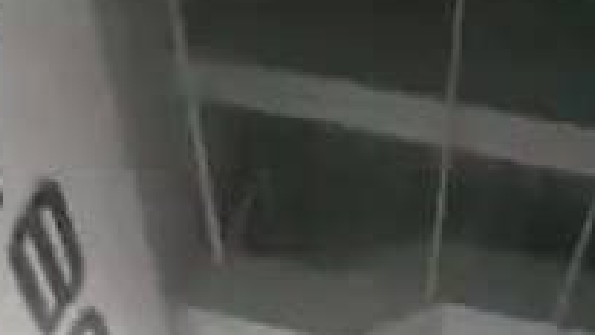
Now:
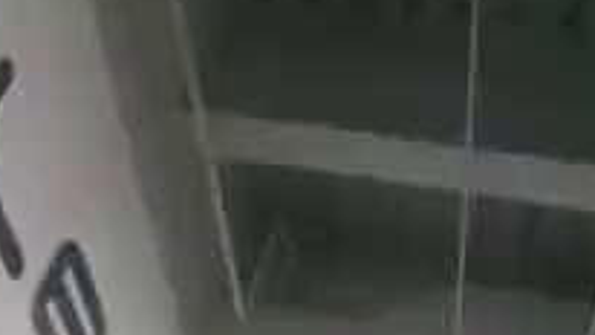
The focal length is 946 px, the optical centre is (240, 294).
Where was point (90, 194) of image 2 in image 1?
[71, 133]
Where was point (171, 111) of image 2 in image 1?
[156, 51]
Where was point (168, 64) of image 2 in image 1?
[155, 4]
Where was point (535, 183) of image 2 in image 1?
[515, 141]
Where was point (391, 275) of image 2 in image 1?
[369, 226]
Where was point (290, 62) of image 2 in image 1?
[277, 7]
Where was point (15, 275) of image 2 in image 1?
out of view
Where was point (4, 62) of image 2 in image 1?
out of view
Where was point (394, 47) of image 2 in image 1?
out of view
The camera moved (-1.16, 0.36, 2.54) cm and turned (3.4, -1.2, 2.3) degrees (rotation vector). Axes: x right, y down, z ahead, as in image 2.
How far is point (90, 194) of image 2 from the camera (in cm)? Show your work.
Same point in image 1: (71, 133)
Lens distortion: small
With the camera's turn undone = (71, 133) rotated by (-3.4, 1.2, -2.3) degrees = (88, 197)
Shift in y = 197 - 194 = 3 px, too small to triangulate
Depth by eye ≈ 336.0 cm
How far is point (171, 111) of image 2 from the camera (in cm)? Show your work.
Same point in image 1: (156, 51)
Lens distortion: small
With the camera's turn undone = (156, 51) rotated by (-3.4, 1.2, -2.3) degrees = (168, 113)
Shift in x = 168 - 171 = -3 px, too small to triangulate
Depth by eye ≈ 384.7 cm
